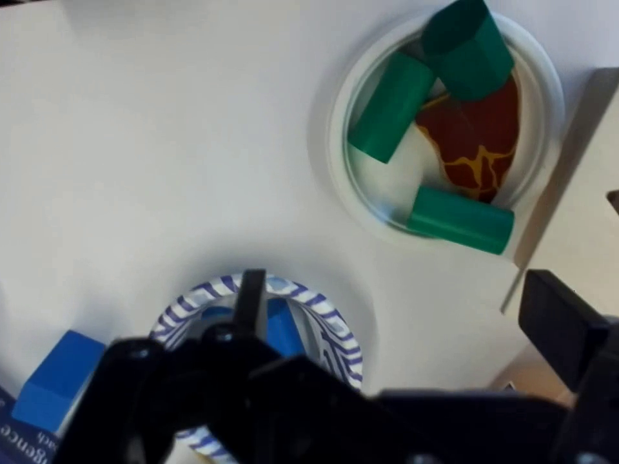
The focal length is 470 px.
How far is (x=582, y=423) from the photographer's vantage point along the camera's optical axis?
0.079m

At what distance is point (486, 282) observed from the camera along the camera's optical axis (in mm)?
346

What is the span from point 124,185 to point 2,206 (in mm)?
83

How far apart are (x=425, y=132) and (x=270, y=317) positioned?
156 millimetres

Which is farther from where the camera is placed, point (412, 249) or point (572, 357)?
point (412, 249)

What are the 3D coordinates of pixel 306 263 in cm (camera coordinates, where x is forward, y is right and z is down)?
(33.4, -0.2, 2.3)

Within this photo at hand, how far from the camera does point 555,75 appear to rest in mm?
291

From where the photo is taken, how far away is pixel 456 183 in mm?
310

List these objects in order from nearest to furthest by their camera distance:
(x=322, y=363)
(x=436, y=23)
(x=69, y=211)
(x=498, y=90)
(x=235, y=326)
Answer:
1. (x=235, y=326)
2. (x=436, y=23)
3. (x=498, y=90)
4. (x=69, y=211)
5. (x=322, y=363)

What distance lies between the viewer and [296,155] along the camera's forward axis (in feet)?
1.015

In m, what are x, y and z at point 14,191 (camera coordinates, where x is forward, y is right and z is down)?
(0.307, -0.193, -0.027)

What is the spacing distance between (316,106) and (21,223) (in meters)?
0.211

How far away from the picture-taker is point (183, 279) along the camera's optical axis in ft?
1.094

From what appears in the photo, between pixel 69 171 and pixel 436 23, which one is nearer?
pixel 436 23

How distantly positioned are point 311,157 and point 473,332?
0.182m

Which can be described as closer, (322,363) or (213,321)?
(213,321)

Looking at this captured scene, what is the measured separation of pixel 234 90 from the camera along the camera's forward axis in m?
0.294

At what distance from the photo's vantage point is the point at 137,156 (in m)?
0.304

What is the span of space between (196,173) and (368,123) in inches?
4.55

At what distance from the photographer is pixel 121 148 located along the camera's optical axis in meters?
0.302

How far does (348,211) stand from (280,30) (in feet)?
0.396

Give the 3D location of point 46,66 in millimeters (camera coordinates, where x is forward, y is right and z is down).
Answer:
(284, -159, -100)

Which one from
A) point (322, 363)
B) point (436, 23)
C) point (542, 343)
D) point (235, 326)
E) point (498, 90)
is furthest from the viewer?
point (322, 363)
